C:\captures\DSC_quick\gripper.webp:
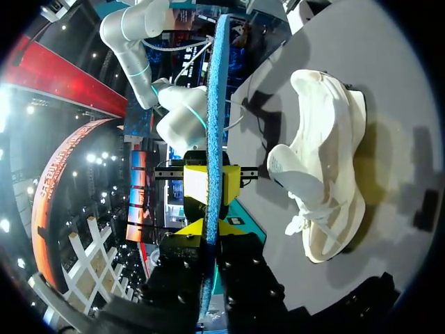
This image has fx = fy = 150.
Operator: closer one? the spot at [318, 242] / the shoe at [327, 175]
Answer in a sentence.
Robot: From the camera's viewpoint, the closer of the spot at [318, 242] and the shoe at [327, 175] is the shoe at [327, 175].
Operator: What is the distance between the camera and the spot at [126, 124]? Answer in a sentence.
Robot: From the viewpoint of this photo, the spot at [126, 124] is 80.7 inches away.
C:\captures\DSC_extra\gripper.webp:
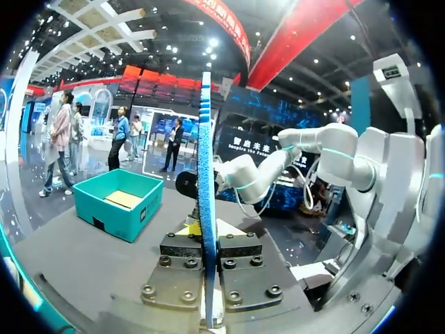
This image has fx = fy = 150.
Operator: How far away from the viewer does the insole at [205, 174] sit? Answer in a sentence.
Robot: The insole at [205, 174] is at a depth of 3.1 inches.
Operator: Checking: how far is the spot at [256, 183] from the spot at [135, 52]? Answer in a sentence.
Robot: The real-world distance between the spot at [256, 183] and the spot at [135, 52] is approximately 243.9 inches.
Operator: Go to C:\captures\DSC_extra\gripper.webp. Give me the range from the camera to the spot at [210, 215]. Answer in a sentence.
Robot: The z-distance from the camera to the spot at [210, 215] is 3.1 inches.
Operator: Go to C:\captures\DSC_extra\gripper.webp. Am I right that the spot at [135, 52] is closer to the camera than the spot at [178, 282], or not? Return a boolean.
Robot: false
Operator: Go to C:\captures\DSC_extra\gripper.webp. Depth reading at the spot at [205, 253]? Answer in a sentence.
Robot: From the lens, the spot at [205, 253] is about 2.9 inches away.
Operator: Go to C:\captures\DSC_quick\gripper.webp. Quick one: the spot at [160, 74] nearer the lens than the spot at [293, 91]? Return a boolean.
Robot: false
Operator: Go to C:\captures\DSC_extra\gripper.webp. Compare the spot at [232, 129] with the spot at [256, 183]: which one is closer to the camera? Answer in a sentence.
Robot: From the camera's viewpoint, the closer of the spot at [232, 129] and the spot at [256, 183] is the spot at [256, 183].
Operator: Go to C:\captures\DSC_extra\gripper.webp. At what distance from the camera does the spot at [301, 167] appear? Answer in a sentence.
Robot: The camera sees the spot at [301, 167] at a depth of 99.2 inches.
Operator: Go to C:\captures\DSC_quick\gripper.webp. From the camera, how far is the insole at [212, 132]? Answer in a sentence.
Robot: Relative to the camera, the insole at [212, 132] sits at a depth of 2.7 inches.
